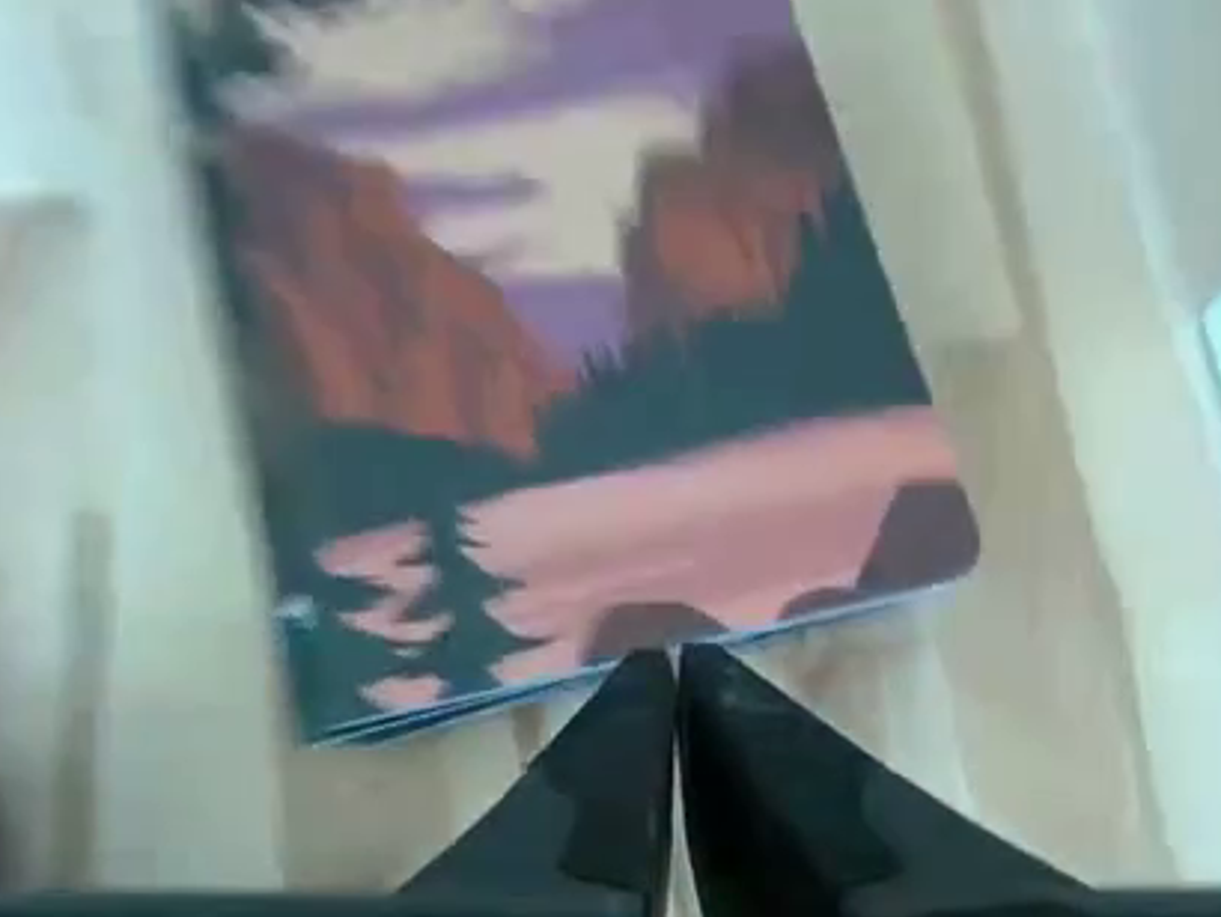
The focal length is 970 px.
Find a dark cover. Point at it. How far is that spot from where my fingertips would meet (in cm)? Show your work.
Where the fingertips would meet: at (692, 686), depth ≈ 10.9 cm
Dark cover: at (603, 448), depth ≈ 22.9 cm
Forward = object depth - fingertip depth = 22.9 - 10.9 = 12.0 cm
Right of the fingertips ≈ -0.9 cm
Down from the fingertips ≈ -3.6 cm
Straight-line distance = √(forward² + right² + down²) = √(12.0² + (-0.9)² + (-3.6)²) = 12.6 cm
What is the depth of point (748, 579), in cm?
22.3
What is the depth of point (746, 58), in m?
0.256
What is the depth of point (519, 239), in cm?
24.2
